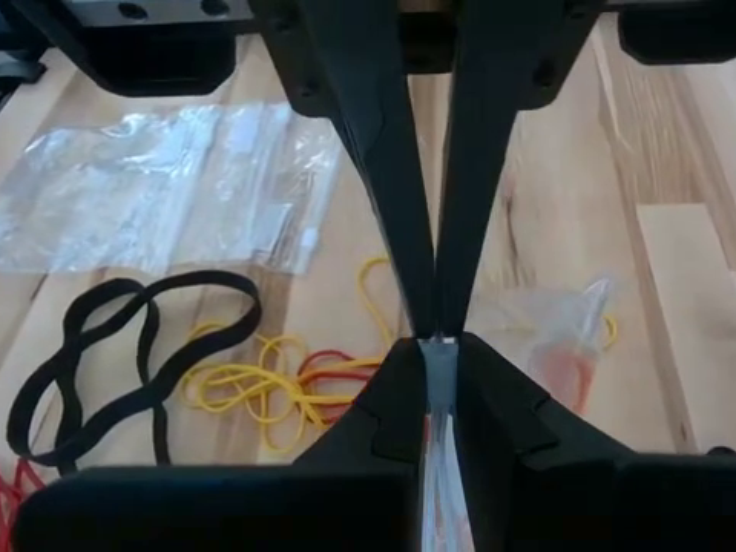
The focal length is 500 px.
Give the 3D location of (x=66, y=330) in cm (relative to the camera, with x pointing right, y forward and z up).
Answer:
(-18.9, 31.9, -3.4)

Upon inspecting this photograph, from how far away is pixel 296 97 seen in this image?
0.426ft

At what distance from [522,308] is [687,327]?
9.0cm

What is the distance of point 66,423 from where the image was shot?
0.283 m

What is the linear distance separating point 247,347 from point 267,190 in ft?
0.410

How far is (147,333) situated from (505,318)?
0.216 metres

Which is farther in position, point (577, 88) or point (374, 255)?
point (577, 88)

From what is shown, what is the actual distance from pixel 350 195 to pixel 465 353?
0.275 metres

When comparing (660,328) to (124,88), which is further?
(660,328)

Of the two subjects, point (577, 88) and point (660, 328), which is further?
point (577, 88)

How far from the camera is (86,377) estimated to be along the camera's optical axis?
0.997 ft

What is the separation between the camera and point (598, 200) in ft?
1.062

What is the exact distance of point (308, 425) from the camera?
26.7 centimetres

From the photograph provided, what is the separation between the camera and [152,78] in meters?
0.141

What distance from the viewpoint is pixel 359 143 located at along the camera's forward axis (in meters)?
0.097

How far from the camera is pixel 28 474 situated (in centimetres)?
26.0

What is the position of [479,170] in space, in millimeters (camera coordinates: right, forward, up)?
(22, 96, 20)
